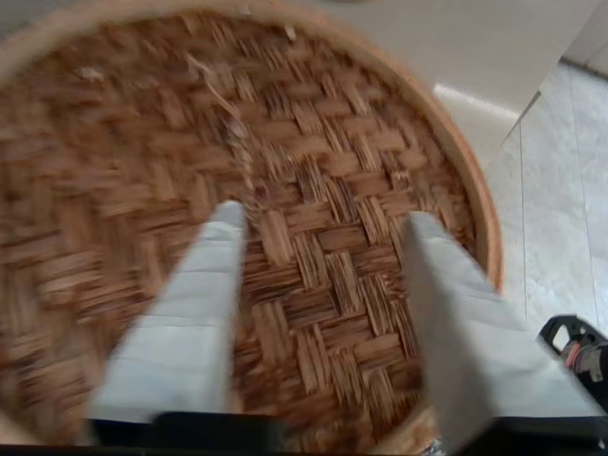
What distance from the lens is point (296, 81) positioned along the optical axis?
22.8 cm

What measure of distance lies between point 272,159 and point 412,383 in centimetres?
11.9

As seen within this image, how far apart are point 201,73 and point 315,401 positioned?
17.1 centimetres

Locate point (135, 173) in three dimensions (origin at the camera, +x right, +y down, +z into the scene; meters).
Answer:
(-0.075, -0.024, 0.180)

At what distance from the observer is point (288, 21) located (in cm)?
24.7

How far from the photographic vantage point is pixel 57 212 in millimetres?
165

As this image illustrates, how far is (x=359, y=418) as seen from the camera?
0.529 ft

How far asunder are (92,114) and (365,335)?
162 millimetres

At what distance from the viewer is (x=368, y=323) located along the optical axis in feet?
0.581

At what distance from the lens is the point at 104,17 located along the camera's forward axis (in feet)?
0.713

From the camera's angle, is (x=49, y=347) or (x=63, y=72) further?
(x=63, y=72)

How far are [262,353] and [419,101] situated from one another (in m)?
0.164

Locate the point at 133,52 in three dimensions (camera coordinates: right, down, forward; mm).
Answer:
(-91, -93, 215)

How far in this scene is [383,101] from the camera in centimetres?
23.5

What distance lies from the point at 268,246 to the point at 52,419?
0.102 meters

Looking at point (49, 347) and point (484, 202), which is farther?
point (484, 202)

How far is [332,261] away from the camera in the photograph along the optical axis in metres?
0.184

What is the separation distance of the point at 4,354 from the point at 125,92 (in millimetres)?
129

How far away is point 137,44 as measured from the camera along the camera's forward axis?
8.61 inches

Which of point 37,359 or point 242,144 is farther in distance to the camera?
point 242,144

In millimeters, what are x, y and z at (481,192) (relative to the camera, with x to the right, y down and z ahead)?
(87, -17, 205)
